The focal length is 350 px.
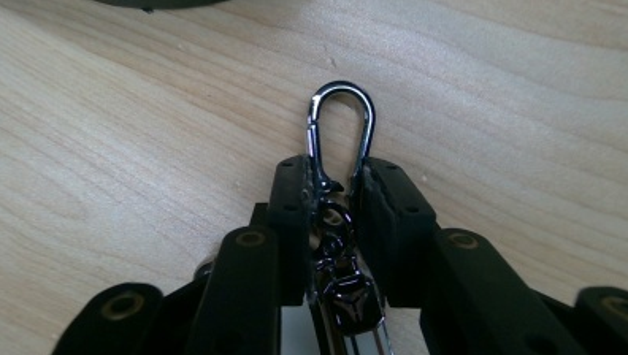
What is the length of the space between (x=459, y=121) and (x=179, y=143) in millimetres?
90

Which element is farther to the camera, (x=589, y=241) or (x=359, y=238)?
(x=589, y=241)

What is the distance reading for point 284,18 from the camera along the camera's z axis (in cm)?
10.7

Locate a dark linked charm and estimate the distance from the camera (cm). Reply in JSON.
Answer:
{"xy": [344, 289], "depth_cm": 8.7}

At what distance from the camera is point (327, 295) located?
0.09 meters

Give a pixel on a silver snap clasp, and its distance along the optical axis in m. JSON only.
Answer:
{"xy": [340, 86], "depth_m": 0.107}

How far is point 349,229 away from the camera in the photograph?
9.2 cm

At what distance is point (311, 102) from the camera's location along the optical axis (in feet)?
0.35

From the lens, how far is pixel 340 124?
0.362 ft

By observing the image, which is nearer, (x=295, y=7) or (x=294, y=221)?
(x=294, y=221)

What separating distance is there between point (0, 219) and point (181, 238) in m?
0.06

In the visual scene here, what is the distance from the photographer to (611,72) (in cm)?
11.1

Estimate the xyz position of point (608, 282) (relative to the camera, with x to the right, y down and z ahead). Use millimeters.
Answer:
(97, 35, 115)

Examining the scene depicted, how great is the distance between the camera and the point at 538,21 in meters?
0.11

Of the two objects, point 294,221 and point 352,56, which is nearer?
point 294,221

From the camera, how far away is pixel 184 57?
0.354 ft

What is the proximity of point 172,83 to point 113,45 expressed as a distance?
0.87 inches

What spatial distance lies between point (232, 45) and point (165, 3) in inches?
0.90

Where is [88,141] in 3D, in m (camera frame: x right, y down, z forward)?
(-0.073, -0.012, 0.109)
